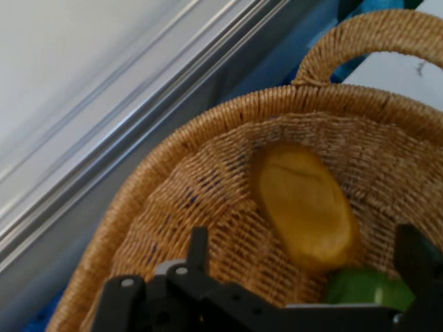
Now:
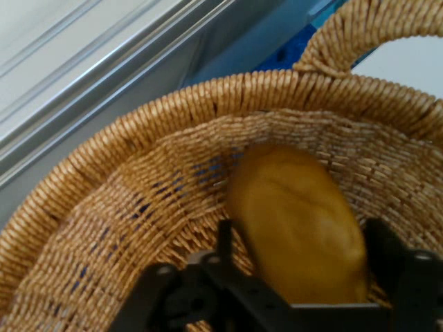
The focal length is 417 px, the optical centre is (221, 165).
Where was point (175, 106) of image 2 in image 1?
[214, 117]
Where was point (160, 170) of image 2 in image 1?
[204, 167]
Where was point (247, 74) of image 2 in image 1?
[261, 90]
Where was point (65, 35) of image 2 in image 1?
[116, 85]
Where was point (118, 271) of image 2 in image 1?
[179, 247]
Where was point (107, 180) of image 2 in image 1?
[170, 175]
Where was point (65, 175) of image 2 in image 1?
[145, 170]
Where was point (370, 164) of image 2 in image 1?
[358, 149]
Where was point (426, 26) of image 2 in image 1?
[369, 46]
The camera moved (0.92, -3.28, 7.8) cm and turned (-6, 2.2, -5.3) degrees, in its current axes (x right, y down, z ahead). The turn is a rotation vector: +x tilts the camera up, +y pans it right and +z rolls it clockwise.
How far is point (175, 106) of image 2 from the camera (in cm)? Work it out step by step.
In image 1: (214, 117)
Lens distortion: small
Corrected for the turn = (214, 117) rotated by (6, -2.2, 5.3) degrees = (204, 71)
Disparity in y = 71 - 106 = -35 px
Pixels from centre = 71 - 165 = -94 px
Depth = (focal length * move down - pixels from centre * move ahead) / disparity = (417 * (-3.28) - (-94) * 7.8) / (-35) = (-1367.76 - (-733.2)) / (-35) = -634.56 / (-35) = 18.1 cm
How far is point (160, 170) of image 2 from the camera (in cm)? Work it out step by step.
In image 1: (204, 167)
Lens distortion: small
Corrected for the turn = (204, 167) rotated by (6, -2.2, 5.3) degrees = (190, 121)
Disparity in y = 121 - 170 = -49 px
Pixels from centre = 121 - 165 = -44 px
Depth = (focal length * move down - pixels from centre * move ahead) / disparity = (417 * (-3.28) - (-44) * 7.8) / (-49) = (-1367.76 - (-343.2)) / (-49) = -1024.56 / (-49) = 20.9 cm
